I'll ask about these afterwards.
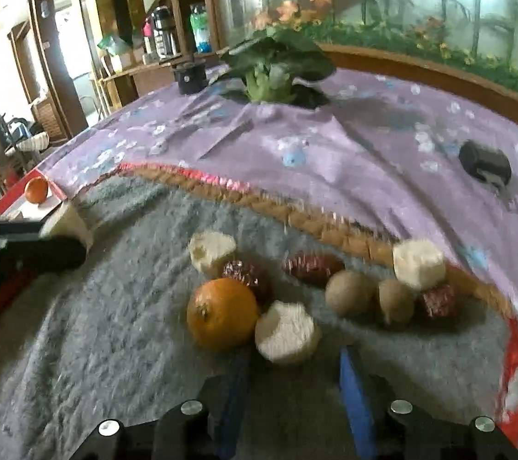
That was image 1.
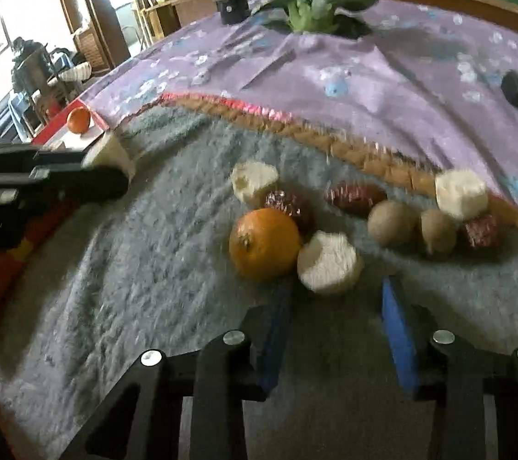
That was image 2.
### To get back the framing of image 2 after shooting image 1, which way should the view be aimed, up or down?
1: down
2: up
1: down

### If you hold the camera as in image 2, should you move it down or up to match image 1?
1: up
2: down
1: up

